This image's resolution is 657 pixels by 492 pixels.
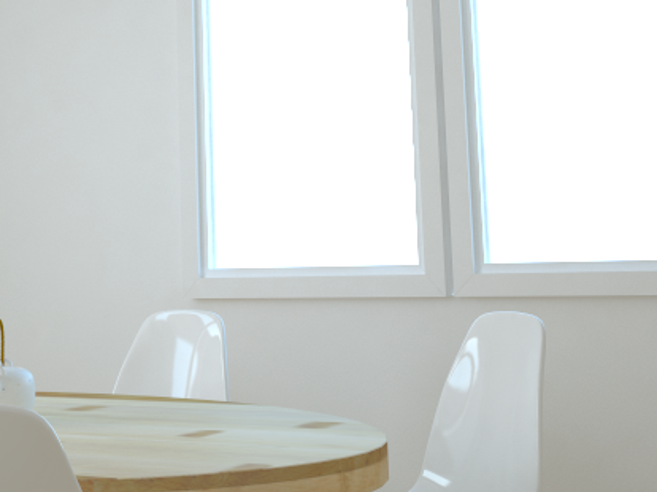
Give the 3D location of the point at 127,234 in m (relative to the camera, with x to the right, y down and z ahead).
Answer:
(-0.68, -0.04, 4.75)

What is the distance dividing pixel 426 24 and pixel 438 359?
3.21 feet

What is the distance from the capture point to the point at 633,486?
3.93 metres

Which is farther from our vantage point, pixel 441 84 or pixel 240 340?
pixel 240 340

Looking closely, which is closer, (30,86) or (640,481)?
(640,481)

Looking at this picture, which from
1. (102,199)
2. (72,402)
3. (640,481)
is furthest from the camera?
(102,199)

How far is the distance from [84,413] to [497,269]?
1.44m

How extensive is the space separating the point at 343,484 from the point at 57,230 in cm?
274

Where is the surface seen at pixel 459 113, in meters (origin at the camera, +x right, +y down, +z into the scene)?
(0.38, -0.38, 4.09)

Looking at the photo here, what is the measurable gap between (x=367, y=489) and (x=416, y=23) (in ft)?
6.67

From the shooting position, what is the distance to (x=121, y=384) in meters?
3.86

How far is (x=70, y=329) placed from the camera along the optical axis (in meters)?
4.88

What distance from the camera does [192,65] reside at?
4.55 meters

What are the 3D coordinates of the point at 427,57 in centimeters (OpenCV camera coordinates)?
(29, -55, 414)

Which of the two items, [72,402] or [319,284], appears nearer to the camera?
[72,402]

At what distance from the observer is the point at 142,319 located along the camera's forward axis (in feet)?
15.5

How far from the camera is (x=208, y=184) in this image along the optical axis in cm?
457

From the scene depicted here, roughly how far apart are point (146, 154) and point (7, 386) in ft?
6.30

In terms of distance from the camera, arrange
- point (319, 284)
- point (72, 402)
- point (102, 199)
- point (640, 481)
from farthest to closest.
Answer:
point (102, 199), point (319, 284), point (640, 481), point (72, 402)

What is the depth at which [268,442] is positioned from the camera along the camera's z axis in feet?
8.46

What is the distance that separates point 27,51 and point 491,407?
2453mm

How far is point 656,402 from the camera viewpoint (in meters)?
3.89

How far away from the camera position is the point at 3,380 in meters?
2.88
